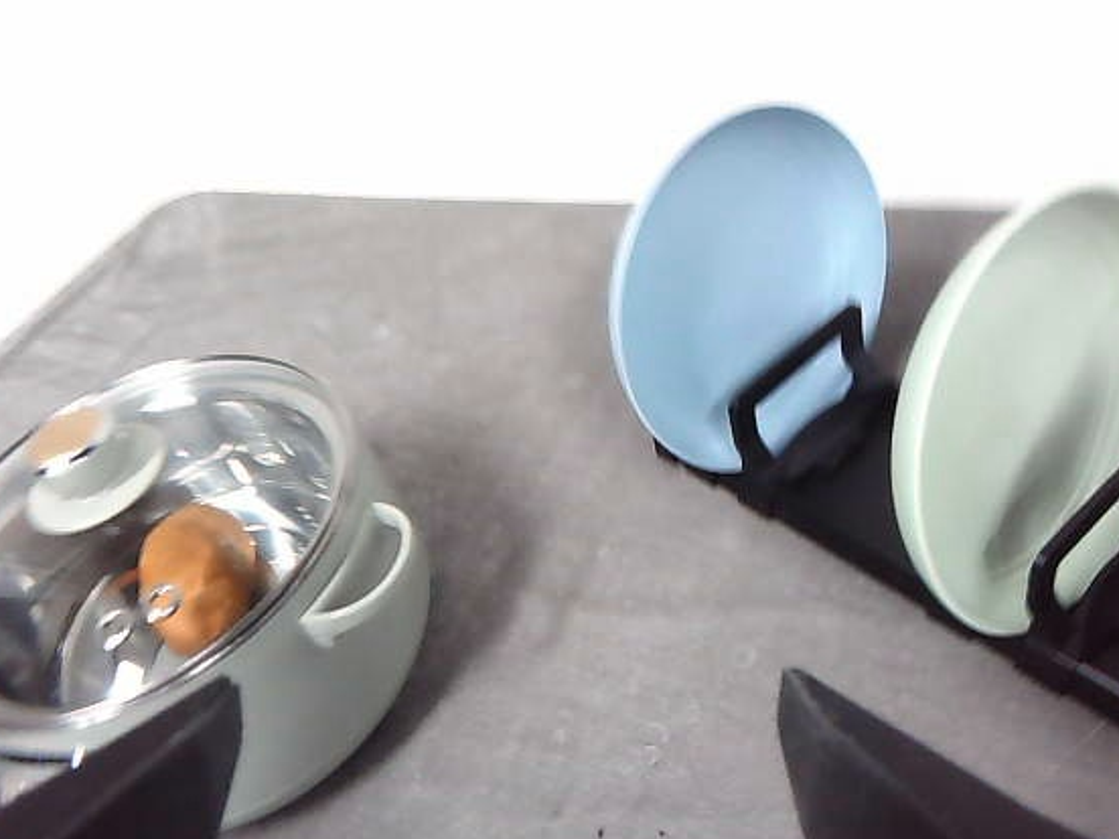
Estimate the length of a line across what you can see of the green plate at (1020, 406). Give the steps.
Actual size ≈ 18.9 cm
Edges: (1015, 213), (1015, 637)
Size in the image = 637 − 213 = 424 px
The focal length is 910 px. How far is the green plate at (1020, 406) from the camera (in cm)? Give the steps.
Distance = focal length × actual size ÷ size in the image = 910 × 18.9 ÷ 424 = 40.6 cm
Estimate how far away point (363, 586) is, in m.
0.441
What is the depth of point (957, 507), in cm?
40.7
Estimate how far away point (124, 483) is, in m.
0.440
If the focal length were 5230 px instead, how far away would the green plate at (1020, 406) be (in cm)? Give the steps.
Distance = focal length × actual size ÷ size in the image = 5230 × 18.9 ÷ 424 = 233.1 cm
